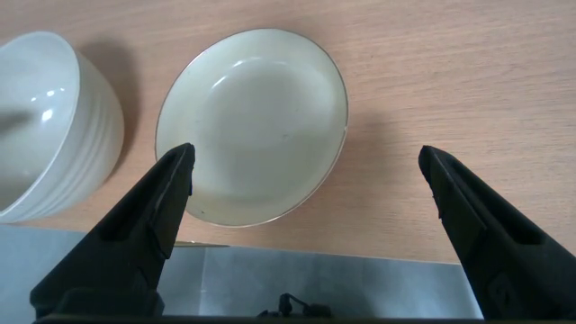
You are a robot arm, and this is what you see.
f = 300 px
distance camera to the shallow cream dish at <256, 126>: 227 millimetres
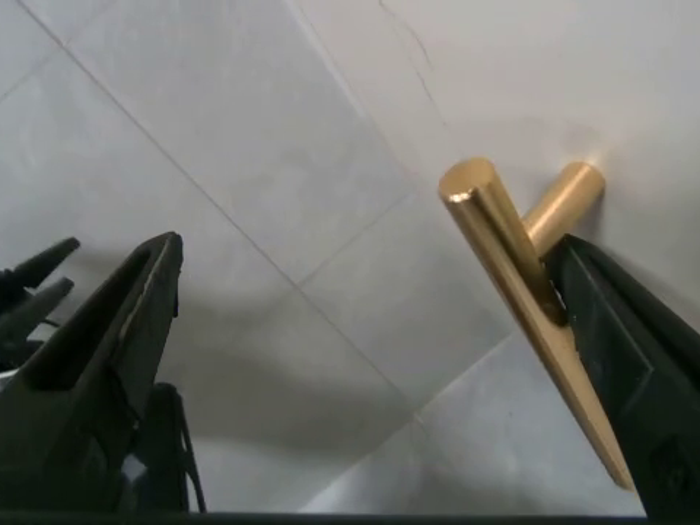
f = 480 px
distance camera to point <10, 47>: 462 millimetres
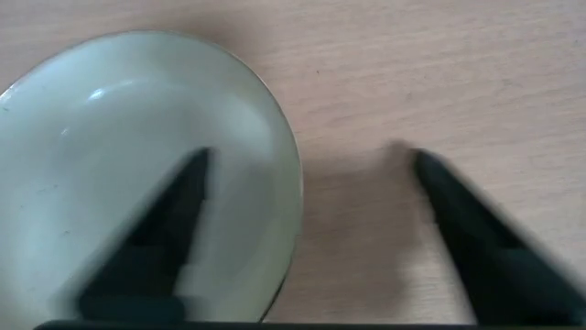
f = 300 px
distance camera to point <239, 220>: 132 millimetres
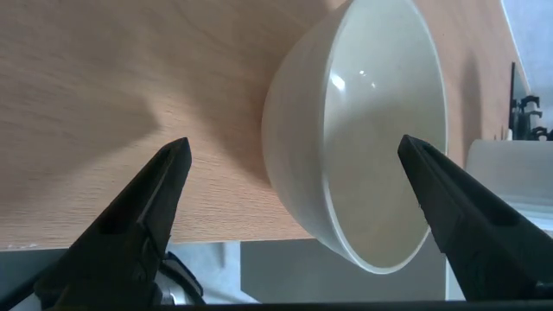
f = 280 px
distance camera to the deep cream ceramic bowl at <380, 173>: 199 millimetres
